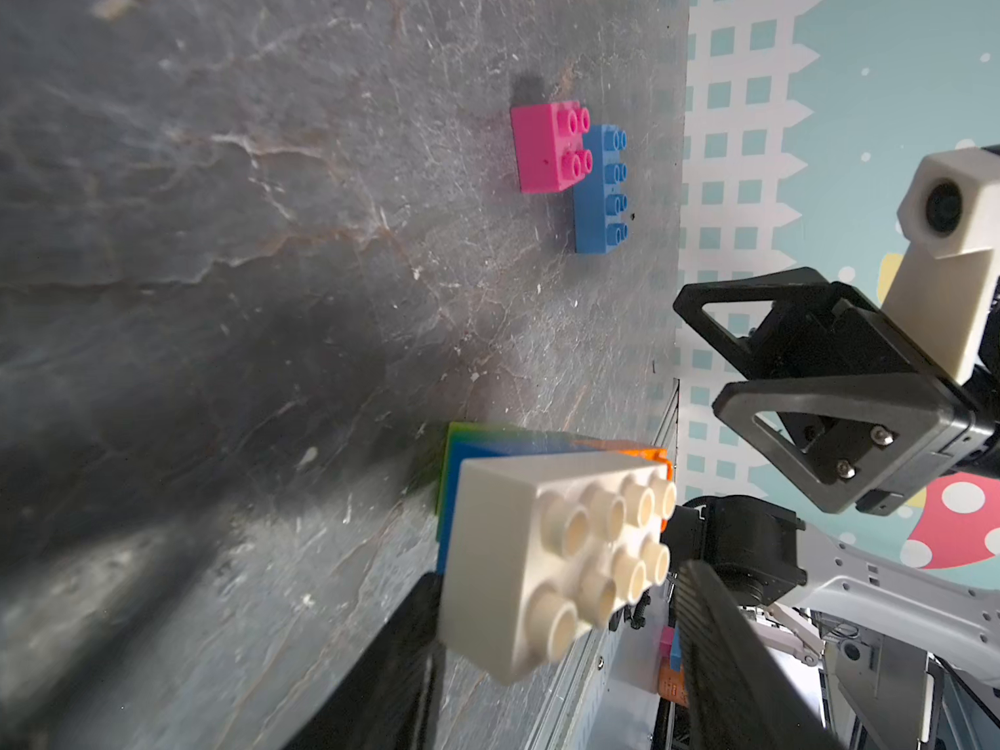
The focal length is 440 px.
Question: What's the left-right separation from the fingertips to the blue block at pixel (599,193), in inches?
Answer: 1 in to the right

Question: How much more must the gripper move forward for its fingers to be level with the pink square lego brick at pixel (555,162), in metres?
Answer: Approximately 0.14 m

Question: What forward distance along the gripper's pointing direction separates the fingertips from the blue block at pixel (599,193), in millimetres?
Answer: Approximately 192 mm

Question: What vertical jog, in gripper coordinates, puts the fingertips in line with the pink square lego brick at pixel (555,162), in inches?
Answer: 3 in up

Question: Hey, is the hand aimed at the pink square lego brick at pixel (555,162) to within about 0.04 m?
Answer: No

